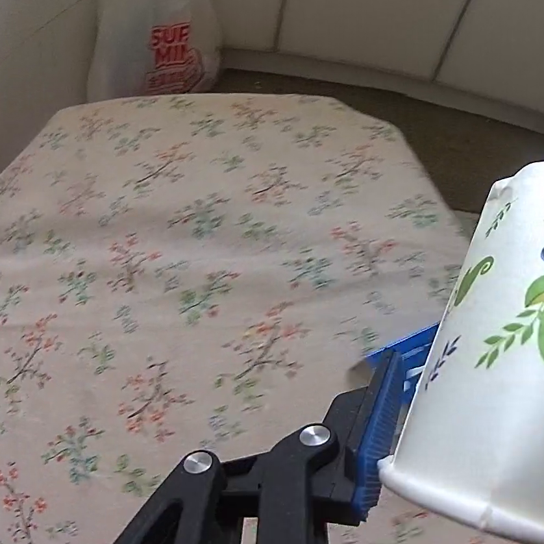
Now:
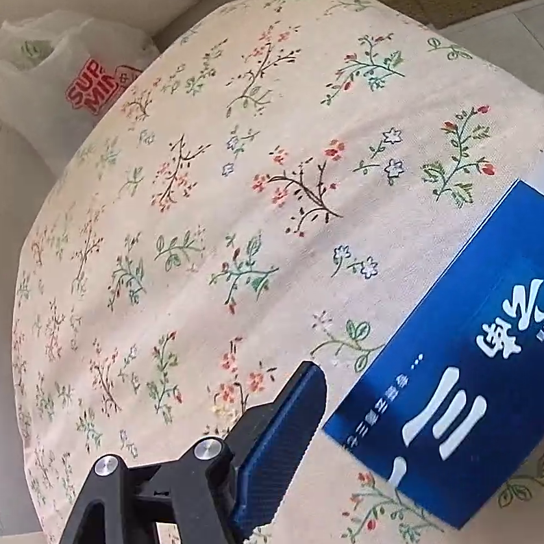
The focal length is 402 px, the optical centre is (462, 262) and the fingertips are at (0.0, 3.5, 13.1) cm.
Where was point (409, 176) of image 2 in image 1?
[422, 279]
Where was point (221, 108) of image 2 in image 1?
[319, 172]
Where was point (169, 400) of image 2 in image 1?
[201, 310]
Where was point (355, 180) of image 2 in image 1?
[393, 266]
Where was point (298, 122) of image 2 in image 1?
[369, 216]
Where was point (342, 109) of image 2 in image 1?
[397, 227]
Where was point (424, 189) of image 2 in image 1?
[425, 290]
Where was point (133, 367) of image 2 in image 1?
[177, 273]
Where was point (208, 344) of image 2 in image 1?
[262, 295]
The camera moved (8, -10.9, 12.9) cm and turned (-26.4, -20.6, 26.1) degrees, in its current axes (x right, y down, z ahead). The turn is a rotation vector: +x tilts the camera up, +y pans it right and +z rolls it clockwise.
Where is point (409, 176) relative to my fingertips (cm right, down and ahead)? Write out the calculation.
In image 1: (422, 279)
Lens distortion: small
Corrected for the turn = (422, 279) rotated by (26.4, 20.6, -26.1) degrees = (536, 68)
Shift in x = 536 - 409 = 127 px
Pixels from centre = 536 - 462 = 74 px
Depth = (focal length · move right - pixels from centre · move ahead) / shift = (402 · 8 - 74 · 12.9) / 127 = (3216 - 954.6) / 127 = 2261.4 / 127 = 17.8 cm
Right of the camera = (x - centre x) · depth / focal length = (409 - 462) · 17.8 / 402 = -2.3 cm
Down from the camera = (y - centre y) · depth / focal length = (176 - 262) · 17.8 / 402 = -3.8 cm
Offset = (right, down, depth) - fingertips = (-2.3, -3.8, 17.8) - (0.0, 3.5, 13.1) = (-2.3, -7.3, 4.7) cm
Would the fingertips close on that exact spot? no
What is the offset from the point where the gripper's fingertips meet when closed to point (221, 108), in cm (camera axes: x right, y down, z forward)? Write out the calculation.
In image 1: (319, 172)
Lens distortion: too large to triangulate
Estimated depth ≈ 21.3 cm
Right of the camera ≈ -15.7 cm
Down from the camera ≈ -10.0 cm
Offset = (right, down, depth) - fingertips = (-15.7, -10.0, 21.3) - (0.0, 3.5, 13.1) = (-15.7, -13.5, 8.2) cm
Would the fingertips close on that exact spot? no
